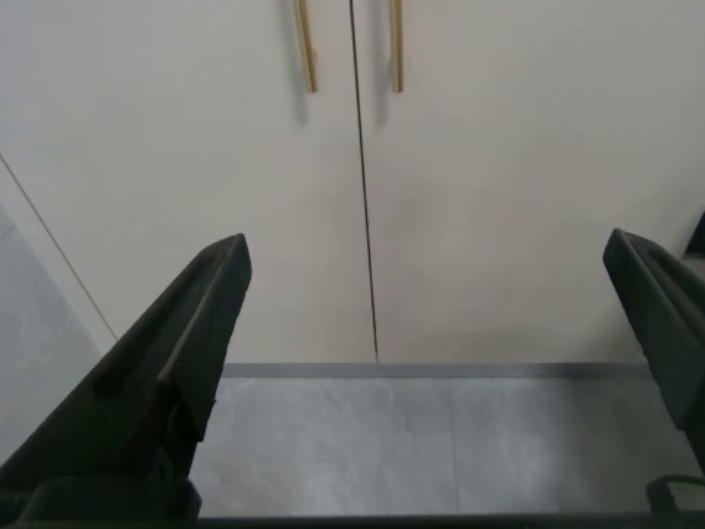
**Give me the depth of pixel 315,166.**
approximately 557 mm

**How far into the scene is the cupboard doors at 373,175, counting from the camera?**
approximately 558 mm

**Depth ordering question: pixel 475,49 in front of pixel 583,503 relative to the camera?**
yes

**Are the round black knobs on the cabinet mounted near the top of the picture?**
They're gold bar handles, not round black knobs.

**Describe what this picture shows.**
Two dark gripper fingers are held open in front of a pale cabinet with two closed doors and gold handles, above a grey floor.

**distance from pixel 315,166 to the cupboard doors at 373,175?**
approximately 68 mm

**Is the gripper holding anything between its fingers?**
No, there's nothing between them.

